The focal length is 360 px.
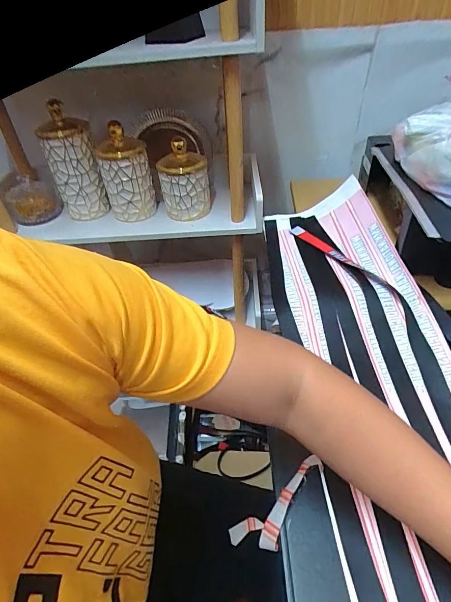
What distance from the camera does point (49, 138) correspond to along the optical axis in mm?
766

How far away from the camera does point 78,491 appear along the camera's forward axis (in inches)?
9.77

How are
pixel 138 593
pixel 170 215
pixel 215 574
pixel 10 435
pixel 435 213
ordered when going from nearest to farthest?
pixel 10 435 → pixel 138 593 → pixel 435 213 → pixel 215 574 → pixel 170 215

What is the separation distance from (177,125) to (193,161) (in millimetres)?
247

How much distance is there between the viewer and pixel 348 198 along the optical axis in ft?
2.31

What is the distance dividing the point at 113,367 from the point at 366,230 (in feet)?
1.85

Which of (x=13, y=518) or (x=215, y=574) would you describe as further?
(x=215, y=574)

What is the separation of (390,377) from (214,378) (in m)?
0.32

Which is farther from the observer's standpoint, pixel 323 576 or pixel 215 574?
pixel 215 574

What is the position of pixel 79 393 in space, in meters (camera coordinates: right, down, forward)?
(-0.090, 0.058, 0.224)

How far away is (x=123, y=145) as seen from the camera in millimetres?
777

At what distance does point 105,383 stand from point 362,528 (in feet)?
1.00

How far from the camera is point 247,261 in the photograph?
1.12 metres

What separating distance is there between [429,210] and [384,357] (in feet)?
0.75

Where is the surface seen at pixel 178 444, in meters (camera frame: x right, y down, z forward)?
(-0.114, 0.349, 0.880)

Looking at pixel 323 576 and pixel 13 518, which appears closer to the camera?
pixel 13 518

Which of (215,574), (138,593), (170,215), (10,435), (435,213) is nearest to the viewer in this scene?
(10,435)

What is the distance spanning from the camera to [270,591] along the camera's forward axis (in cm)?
57.0

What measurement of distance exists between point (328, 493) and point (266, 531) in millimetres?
75

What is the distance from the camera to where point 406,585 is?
0.33 meters

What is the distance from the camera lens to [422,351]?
20.09 inches

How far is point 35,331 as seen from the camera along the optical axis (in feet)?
0.68

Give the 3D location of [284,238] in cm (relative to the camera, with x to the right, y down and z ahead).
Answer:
(12.0, -12.7, 74.0)
